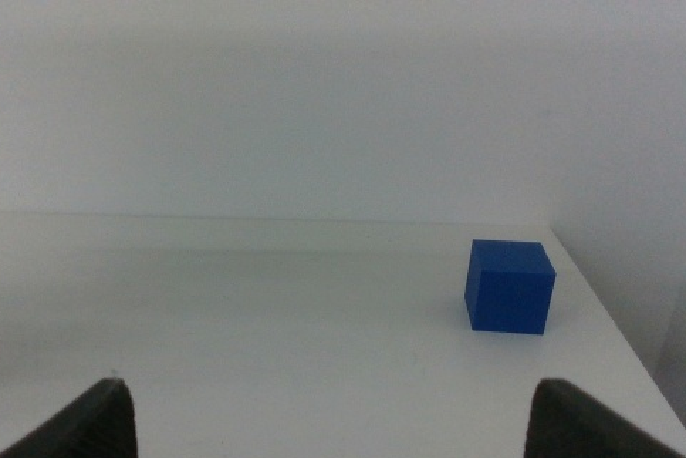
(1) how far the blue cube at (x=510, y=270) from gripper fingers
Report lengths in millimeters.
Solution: 363 millimeters away.
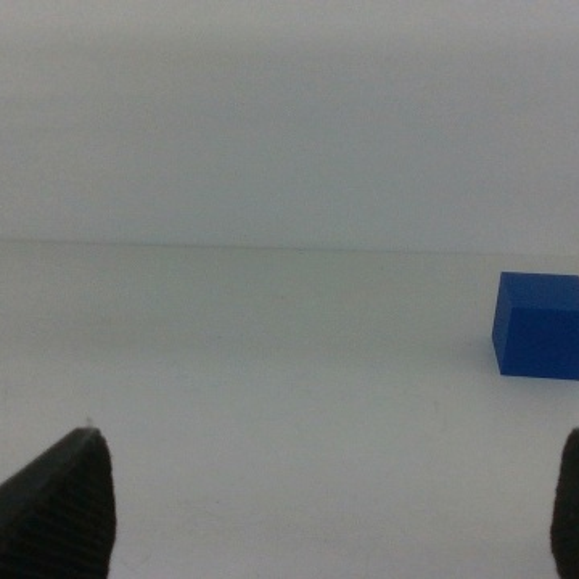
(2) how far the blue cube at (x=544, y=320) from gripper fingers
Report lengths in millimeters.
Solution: 365 millimeters away.
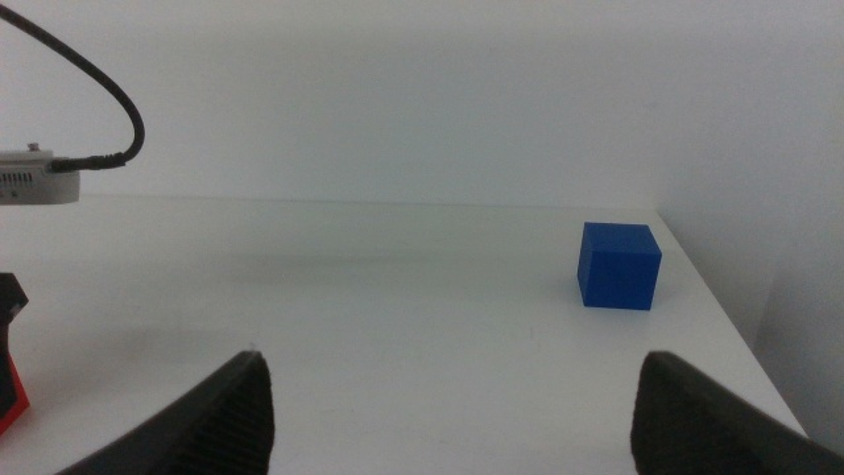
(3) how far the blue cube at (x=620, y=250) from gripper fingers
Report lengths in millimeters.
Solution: 362 millimeters away.
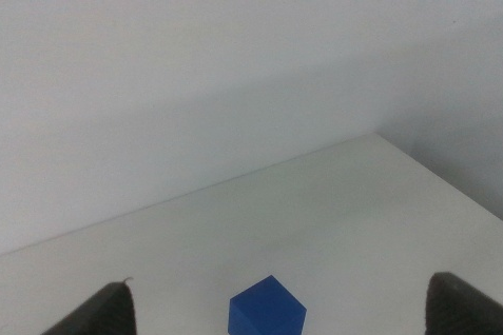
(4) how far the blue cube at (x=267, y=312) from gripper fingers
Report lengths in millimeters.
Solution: 327 millimeters away.
